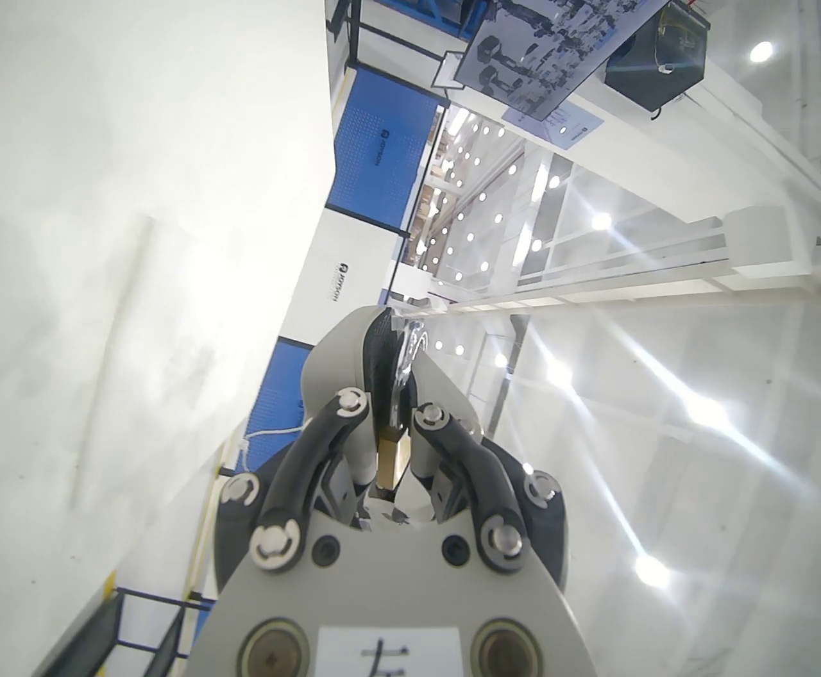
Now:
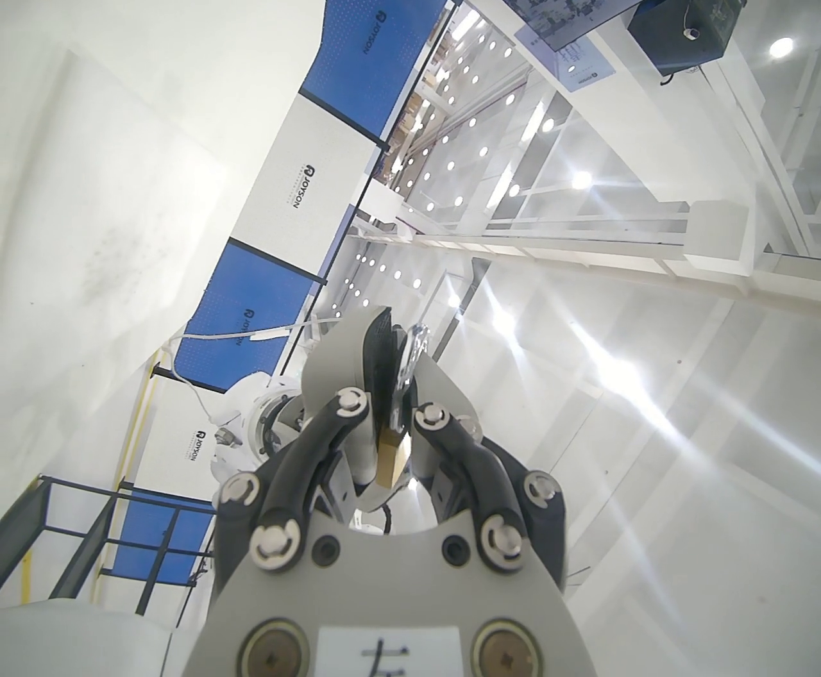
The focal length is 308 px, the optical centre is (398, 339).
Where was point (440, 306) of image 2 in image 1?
[488, 369]
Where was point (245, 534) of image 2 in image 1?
on the gripper
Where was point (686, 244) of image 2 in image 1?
[731, 257]
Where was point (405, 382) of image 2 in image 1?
moved
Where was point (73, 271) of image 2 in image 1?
[155, 376]
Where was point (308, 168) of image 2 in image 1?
[342, 266]
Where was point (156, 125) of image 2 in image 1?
[214, 259]
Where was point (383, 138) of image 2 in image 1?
[404, 228]
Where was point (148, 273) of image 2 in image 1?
[212, 373]
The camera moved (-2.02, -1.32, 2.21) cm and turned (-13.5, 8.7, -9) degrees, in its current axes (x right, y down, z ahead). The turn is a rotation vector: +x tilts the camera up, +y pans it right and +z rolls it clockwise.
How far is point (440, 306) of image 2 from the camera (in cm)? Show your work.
In image 1: (488, 369)
Lens distortion: small
Corrected for the turn = (488, 369) rotated by (13.5, -8.7, 9) degrees = (439, 306)
Parallax in x = 439 − 440 = -1 px, too small to triangulate
Depth ≈ 606.3 cm
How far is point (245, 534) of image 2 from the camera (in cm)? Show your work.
In image 1: it moves with the camera, so can't triangulate
Depth ≈ 6.5 cm
